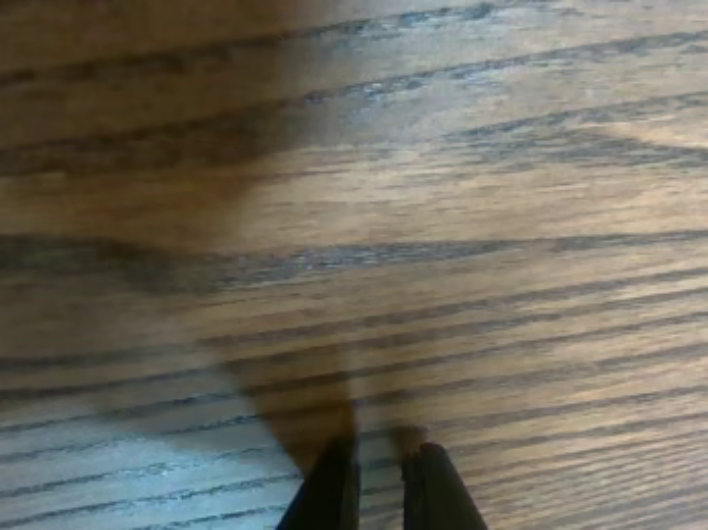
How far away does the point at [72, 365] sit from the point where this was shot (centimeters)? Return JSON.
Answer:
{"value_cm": 7.8}
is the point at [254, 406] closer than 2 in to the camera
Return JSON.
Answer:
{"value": false}
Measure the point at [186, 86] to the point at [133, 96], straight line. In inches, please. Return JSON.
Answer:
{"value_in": 0.2}
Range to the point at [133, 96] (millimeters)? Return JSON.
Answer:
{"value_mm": 65}
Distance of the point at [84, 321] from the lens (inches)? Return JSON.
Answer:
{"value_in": 3.0}
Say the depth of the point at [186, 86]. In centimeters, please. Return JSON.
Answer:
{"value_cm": 6.5}
